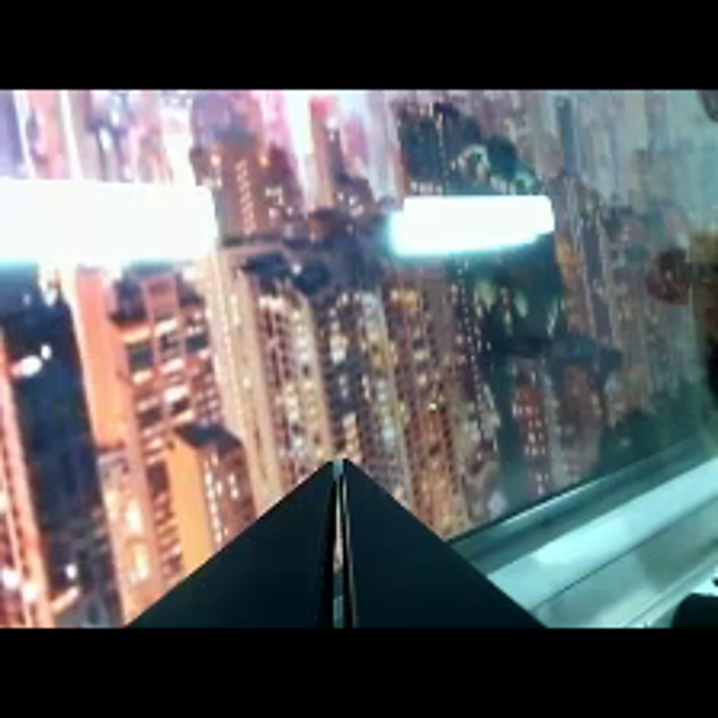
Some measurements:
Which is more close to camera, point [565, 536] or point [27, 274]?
Point [27, 274] is nearer the lens.
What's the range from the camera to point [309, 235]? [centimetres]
The camera is 45.9 cm from point [309, 235].
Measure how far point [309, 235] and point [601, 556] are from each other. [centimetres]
That's roughly 39.3 cm.
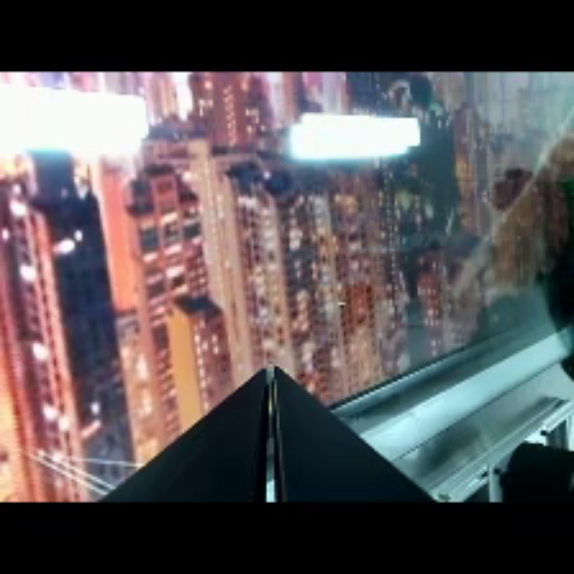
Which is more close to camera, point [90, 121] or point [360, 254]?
Point [90, 121] is nearer the lens.
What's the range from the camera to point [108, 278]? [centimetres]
The camera is 37.8 cm from point [108, 278].
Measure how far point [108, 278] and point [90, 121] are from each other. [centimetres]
That's roughly 9.3 cm.
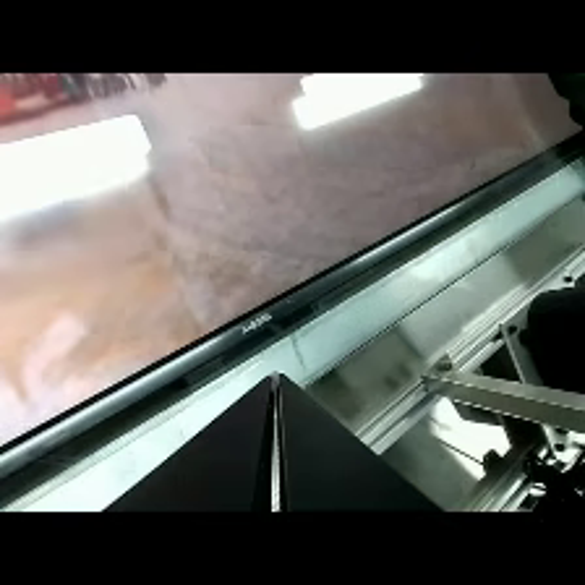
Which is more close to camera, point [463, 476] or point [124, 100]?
Point [124, 100] is nearer the lens.
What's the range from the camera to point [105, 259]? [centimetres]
The camera is 40.4 cm from point [105, 259].
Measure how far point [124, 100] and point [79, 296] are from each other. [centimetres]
That's roughly 13.9 cm.
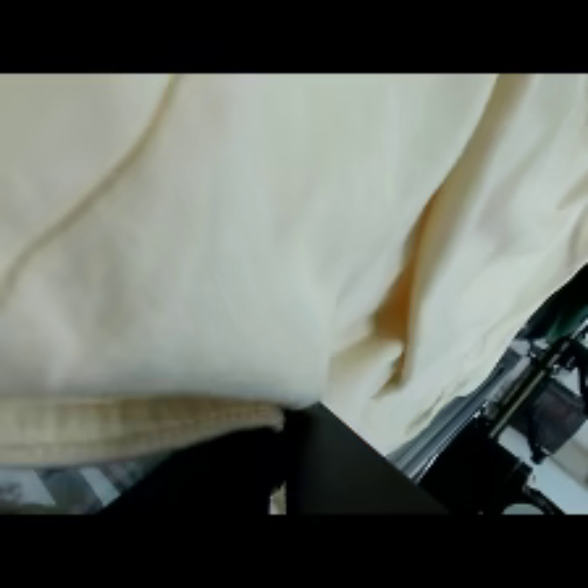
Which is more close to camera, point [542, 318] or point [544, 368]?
Point [542, 318] is nearer the lens.
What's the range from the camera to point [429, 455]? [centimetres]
The camera is 67.0 cm from point [429, 455].
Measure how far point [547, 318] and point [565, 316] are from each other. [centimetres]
That's roughly 2.4 cm.
